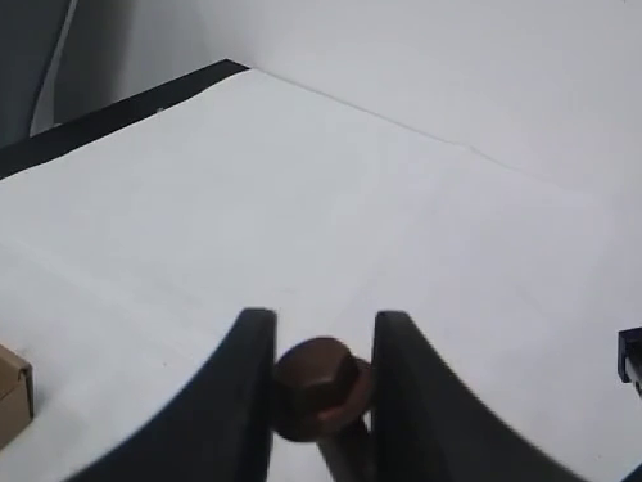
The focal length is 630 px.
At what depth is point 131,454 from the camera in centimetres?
7.2

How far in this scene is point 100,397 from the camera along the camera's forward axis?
0.364 meters

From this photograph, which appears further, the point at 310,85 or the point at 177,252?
the point at 310,85

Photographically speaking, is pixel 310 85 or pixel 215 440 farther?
pixel 310 85

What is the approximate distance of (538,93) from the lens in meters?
0.586

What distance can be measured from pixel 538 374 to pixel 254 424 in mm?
362

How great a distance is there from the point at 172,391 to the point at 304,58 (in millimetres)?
448

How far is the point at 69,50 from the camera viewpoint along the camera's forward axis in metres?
0.922

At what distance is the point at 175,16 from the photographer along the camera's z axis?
2.560ft

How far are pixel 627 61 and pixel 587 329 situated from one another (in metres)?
0.240

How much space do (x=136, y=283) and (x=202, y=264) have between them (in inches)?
1.89

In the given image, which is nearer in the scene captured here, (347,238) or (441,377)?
(441,377)

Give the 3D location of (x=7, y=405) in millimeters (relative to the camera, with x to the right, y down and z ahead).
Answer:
(-154, 80, 321)

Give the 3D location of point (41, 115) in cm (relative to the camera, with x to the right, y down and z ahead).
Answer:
(-34.5, -15.6, 77.6)

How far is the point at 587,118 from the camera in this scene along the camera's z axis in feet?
1.886

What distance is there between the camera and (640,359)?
196 mm

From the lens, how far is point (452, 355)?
0.421 m

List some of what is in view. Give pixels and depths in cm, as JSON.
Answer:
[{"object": "bolt", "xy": [316, 392], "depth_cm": 10.7}]
